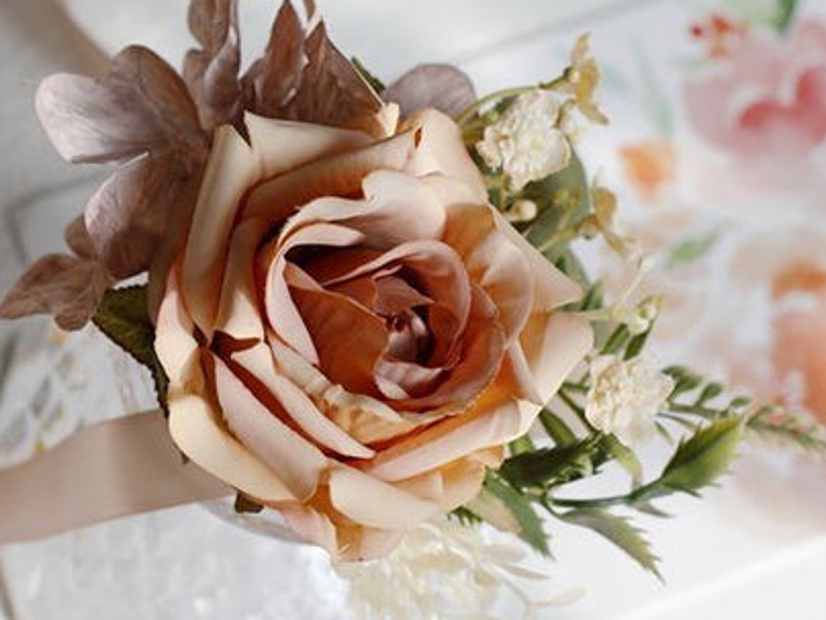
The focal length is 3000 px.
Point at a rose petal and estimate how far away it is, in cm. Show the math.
Position in the image: (215, 222)
Endpoints: (195, 324), (236, 131)
Apparent span = √((236 − 195)² + (324 − 131)²) = 197 px
Physical span ≈ 2.8 cm
Distance from the camera = focal length × physical span ÷ apparent span = 3000 × 2.8 ÷ 197 = 42.6 cm
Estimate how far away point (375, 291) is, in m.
0.427
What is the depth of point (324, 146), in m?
0.433
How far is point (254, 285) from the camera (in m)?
0.426
